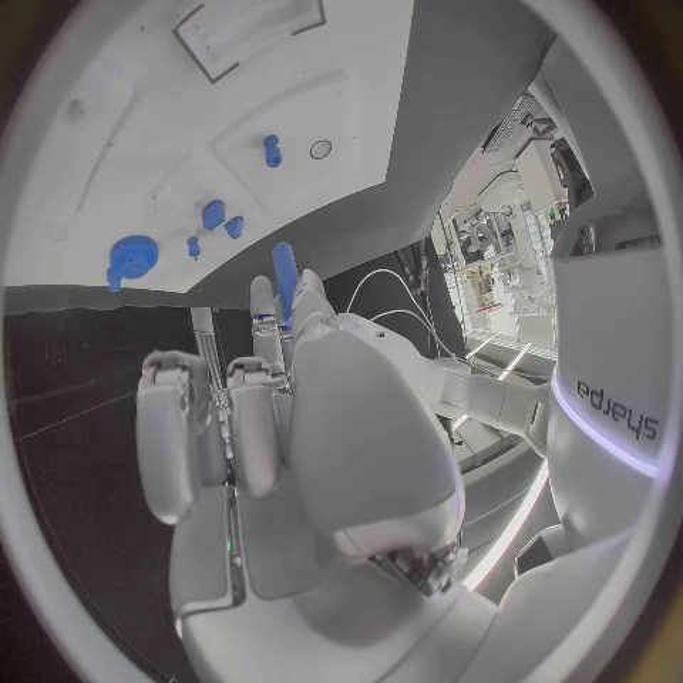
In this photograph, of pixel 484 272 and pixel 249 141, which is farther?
pixel 484 272

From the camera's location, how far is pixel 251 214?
0.670 feet

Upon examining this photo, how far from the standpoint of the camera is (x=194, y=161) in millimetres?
105

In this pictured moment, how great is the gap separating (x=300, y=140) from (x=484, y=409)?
1.625ft

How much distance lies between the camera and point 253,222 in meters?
0.224

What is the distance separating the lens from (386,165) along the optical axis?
0.693ft

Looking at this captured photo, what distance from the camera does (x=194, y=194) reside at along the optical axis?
0.438ft

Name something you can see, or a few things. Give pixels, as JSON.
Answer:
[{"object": "blue gear", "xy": [130, 259]}, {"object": "blue peg", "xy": [285, 269]}]

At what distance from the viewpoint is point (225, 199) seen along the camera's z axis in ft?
0.528

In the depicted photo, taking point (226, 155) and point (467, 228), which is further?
point (467, 228)

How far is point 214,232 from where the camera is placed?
205 mm

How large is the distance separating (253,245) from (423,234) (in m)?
0.532

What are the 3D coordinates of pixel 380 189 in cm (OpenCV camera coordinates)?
(7.2, -19.2, 26.5)

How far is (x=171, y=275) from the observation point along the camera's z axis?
23.4cm

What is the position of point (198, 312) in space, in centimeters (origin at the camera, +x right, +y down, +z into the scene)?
(-73.1, -12.3, 87.1)

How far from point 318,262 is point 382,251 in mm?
237

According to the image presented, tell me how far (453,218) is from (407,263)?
3.387 m

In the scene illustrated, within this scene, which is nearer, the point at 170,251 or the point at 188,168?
the point at 188,168
